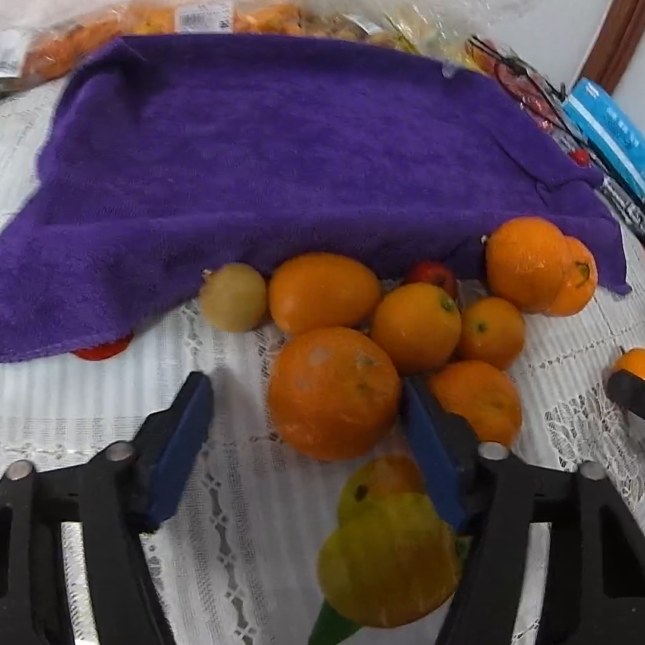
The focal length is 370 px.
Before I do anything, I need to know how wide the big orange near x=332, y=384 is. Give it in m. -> 0.040
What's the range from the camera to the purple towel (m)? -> 0.182
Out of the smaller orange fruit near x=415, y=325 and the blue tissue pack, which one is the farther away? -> blue tissue pack
